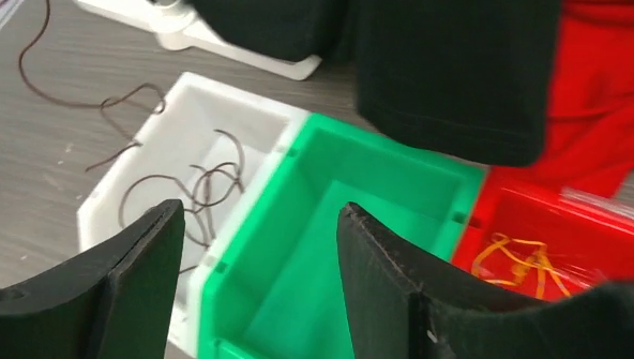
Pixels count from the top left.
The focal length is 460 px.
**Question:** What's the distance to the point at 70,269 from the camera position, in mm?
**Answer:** 86 millimeters.

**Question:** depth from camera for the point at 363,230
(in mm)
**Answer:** 115 millimeters.

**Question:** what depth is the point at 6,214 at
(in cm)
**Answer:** 43.3 centimeters.

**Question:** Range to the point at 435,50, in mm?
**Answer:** 180 millimeters.

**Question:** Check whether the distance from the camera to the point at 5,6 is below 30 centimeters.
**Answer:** Nope.

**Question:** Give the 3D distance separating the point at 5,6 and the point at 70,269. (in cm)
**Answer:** 72.3 centimeters.

